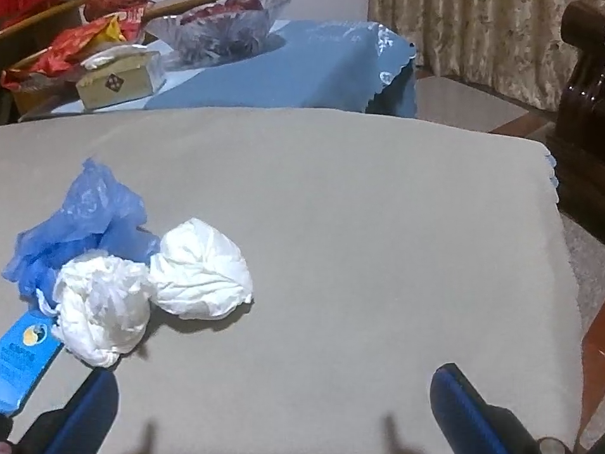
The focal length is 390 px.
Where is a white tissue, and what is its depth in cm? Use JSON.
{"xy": [201, 278], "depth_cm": 18.1}
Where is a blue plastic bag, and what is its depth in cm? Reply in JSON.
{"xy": [99, 212], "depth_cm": 18.6}
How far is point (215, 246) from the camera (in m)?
0.193
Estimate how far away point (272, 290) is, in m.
0.214
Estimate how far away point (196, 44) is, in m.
0.567
